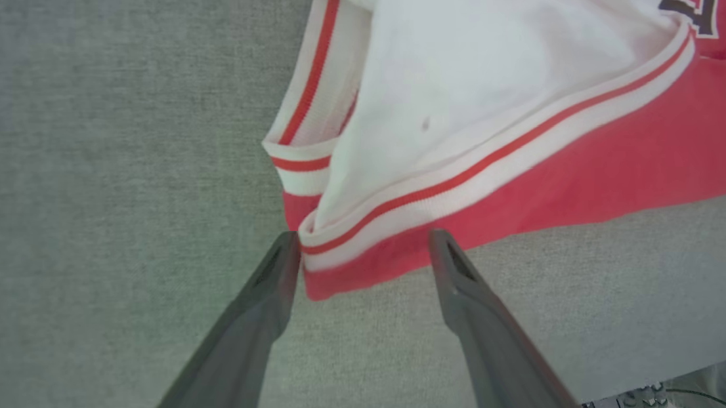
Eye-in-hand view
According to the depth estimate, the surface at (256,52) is 111 millimeters from the camera.
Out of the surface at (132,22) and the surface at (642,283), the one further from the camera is the surface at (642,283).
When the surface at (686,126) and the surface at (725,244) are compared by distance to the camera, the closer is the surface at (686,126).
